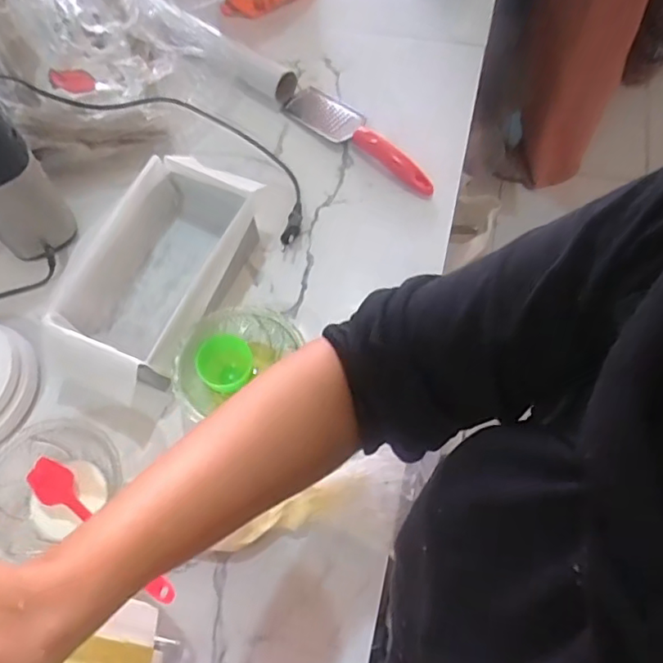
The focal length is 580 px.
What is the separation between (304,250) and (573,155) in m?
1.063

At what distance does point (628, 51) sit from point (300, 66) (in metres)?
0.771

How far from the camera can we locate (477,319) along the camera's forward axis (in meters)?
0.276

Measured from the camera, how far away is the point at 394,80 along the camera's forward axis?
859 mm

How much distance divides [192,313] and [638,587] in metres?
0.461

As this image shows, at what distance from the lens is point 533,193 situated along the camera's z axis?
158.7 cm

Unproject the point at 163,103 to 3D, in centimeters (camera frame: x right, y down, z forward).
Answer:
(-19.4, -26.3, 67.1)

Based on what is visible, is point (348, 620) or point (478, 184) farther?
point (478, 184)

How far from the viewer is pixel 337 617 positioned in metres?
0.484

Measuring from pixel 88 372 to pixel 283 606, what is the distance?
0.877 feet

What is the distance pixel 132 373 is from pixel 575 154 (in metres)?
1.268

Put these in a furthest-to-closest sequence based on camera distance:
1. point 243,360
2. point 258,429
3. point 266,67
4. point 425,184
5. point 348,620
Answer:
1. point 266,67
2. point 425,184
3. point 243,360
4. point 348,620
5. point 258,429

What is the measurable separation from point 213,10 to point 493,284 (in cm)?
80.8

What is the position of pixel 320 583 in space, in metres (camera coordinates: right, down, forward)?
(-0.009, 0.214, 0.495)

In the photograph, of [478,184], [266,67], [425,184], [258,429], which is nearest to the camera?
[258,429]

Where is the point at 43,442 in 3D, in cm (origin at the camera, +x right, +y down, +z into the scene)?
(-25.5, 9.8, 51.5)

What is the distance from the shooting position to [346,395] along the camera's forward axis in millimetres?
323

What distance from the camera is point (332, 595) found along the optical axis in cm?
49.0

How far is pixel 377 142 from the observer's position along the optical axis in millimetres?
661

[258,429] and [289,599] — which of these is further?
[289,599]

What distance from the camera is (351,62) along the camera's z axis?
832mm

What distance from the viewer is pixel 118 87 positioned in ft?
2.247

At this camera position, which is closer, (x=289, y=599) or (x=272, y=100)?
(x=289, y=599)
